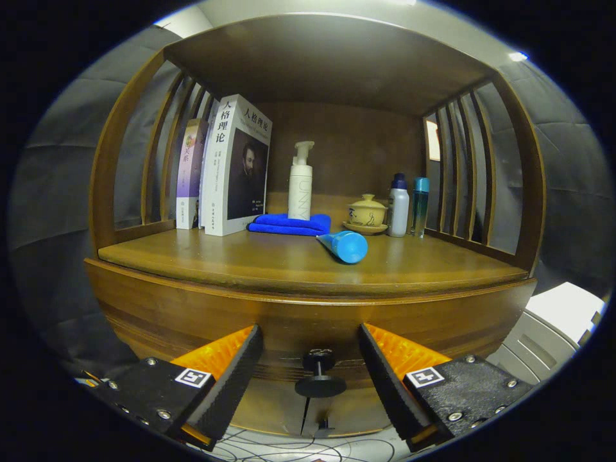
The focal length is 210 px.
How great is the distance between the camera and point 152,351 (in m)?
0.139

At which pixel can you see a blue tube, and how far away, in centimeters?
[344, 246], 19.7 centimeters

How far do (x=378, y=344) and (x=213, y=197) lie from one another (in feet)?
0.965

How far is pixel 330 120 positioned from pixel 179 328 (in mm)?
547

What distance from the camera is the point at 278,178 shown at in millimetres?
483

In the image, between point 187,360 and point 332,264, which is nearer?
point 187,360

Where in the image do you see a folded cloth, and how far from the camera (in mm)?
(291, 224), 349 mm

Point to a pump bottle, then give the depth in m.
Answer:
(299,181), 0.380 m

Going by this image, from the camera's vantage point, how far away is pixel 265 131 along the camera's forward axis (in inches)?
15.24

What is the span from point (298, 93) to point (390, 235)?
1.395 feet

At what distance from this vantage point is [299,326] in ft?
0.432

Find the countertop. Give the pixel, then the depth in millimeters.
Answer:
(253, 260), 194 millimeters

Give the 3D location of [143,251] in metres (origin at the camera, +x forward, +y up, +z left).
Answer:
(0.183, -0.024, 0.186)

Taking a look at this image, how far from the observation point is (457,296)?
0.132 m

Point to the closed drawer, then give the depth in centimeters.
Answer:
[304, 321], 13.1 centimeters

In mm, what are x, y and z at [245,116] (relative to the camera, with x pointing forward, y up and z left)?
(297, 225, 106)

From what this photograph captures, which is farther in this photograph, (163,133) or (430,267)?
(163,133)

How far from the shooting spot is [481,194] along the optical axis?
10.07 inches

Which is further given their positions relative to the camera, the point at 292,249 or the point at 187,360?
the point at 292,249

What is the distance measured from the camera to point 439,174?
0.410 metres

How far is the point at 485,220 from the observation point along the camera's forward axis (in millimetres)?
244

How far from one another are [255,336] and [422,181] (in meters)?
0.424

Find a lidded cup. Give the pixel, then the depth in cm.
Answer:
(366,213), 36.3 cm
